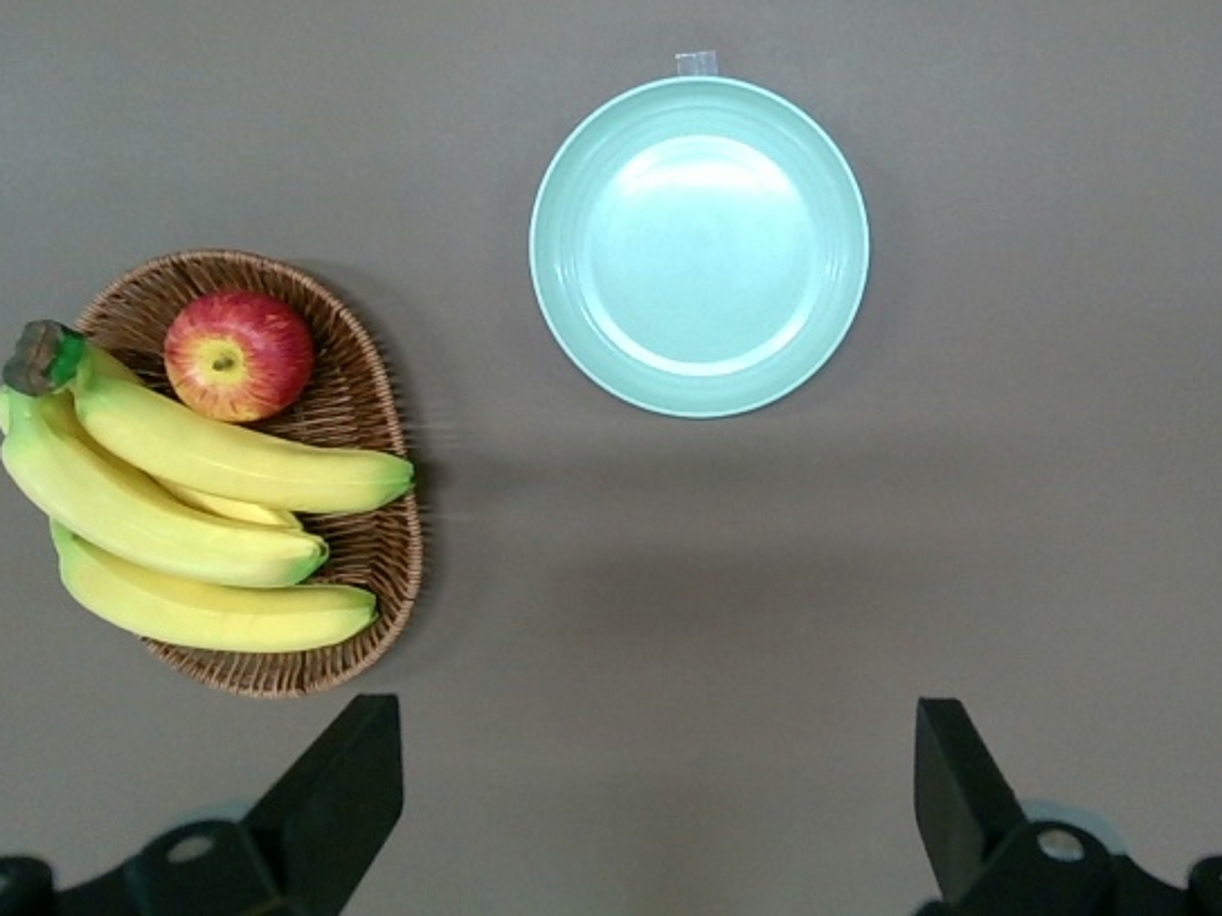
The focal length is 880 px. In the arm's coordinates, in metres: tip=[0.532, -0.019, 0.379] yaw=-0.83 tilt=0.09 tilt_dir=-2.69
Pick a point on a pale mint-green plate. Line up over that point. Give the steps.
Pale mint-green plate: at (701, 228)
Where the gripper would land: (713, 384)
Error right in the image ≈ -0.006 m
Error up in the image ≈ 0.092 m
Image right, in the arm's axes = (cos(yaw), sin(yaw)) = (cos(-0.83), sin(-0.83)) = (0.675, -0.738)
Image up, in the arm's axes = (-sin(yaw), cos(yaw)) = (0.738, 0.675)
Move = error right × image right + error up × image up = -0.006 × (0.675, -0.738) + 0.092 × (0.738, 0.675) = (0.064, 0.067) m
Target = tip + move = (0.532, -0.019) + (0.064, 0.067) = (0.596, 0.048) m
Distance to move = √(0.064² + 0.067²) = 0.093 m
Lined up already (within 0.02 m)? 0.093 ≥ 0.02, so no
